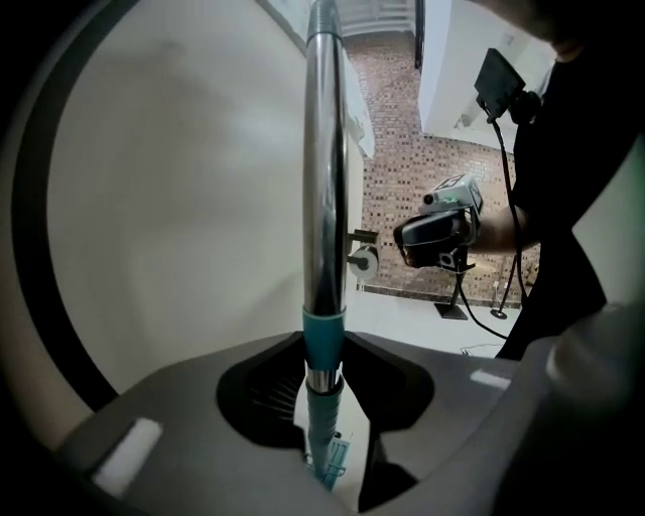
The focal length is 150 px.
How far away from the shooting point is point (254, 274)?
0.512ft

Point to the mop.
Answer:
[325, 202]

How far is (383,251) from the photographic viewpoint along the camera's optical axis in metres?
2.184

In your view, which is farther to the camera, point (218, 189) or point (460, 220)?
point (460, 220)

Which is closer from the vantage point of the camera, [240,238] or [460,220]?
[240,238]

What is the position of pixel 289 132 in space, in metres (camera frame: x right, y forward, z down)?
(-0.047, 0.171, -0.172)

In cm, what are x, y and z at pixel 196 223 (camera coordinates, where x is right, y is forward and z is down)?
(-9.6, 9.2, -2.6)

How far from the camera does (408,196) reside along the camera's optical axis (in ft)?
6.230

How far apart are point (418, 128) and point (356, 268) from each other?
8.483 feet

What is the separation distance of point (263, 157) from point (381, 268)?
2326mm

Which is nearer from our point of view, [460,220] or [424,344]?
[460,220]

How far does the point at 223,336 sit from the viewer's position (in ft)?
0.394

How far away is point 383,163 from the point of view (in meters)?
1.914

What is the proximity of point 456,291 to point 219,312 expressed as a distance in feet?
8.393

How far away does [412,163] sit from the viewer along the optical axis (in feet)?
5.814

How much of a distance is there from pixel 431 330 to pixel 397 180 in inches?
78.37

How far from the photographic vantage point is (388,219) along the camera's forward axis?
2067 mm

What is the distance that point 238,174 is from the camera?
0.119 m
